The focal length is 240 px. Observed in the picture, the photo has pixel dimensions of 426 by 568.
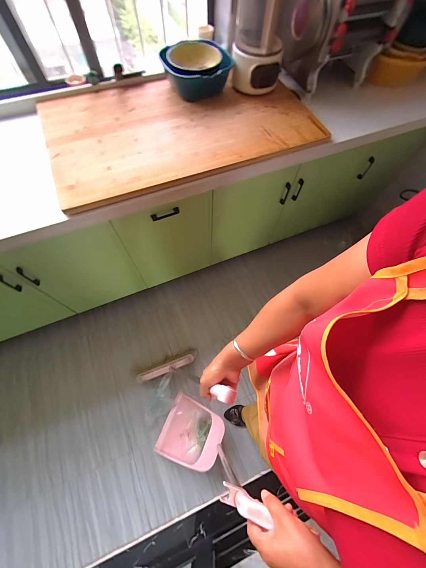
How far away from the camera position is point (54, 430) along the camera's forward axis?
1.139m

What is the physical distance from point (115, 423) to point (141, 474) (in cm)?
24.6

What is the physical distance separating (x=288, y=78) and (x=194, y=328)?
1.262 metres

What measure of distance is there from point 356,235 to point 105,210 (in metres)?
1.573

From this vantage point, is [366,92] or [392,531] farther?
[366,92]

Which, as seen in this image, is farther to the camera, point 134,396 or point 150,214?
point 134,396

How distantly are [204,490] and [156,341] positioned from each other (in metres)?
0.717

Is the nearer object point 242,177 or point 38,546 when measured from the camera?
point 242,177

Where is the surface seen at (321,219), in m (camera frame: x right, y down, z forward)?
(0.690, -0.406, 1.513)

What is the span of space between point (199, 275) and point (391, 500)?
1.359 metres

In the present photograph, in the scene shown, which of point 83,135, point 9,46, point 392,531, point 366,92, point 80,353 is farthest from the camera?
point 80,353

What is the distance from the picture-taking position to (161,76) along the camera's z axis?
0.979 metres

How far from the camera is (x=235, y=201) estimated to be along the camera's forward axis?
3.334 feet

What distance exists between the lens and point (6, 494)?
1046 mm

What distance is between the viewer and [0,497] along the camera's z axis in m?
1.043

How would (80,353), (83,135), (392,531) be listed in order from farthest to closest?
1. (80,353)
2. (83,135)
3. (392,531)

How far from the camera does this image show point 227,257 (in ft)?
4.767

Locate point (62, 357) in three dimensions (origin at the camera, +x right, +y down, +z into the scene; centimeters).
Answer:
(-82.8, 40.1, 130.9)

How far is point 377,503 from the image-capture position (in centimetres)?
16.6

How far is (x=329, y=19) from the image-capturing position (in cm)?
87.8

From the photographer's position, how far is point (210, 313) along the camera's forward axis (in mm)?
1441

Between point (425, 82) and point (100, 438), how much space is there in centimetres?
219.6

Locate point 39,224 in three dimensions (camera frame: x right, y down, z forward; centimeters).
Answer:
(-84.0, -28.8, 115.3)
